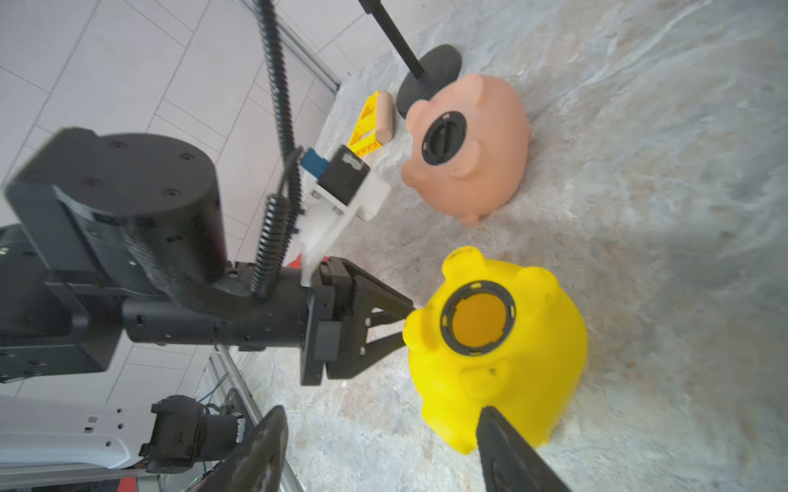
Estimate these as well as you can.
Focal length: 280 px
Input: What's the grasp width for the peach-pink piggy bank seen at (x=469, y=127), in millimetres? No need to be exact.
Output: ~101 mm
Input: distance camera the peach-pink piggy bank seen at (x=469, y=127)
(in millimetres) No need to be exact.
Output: ~223 mm
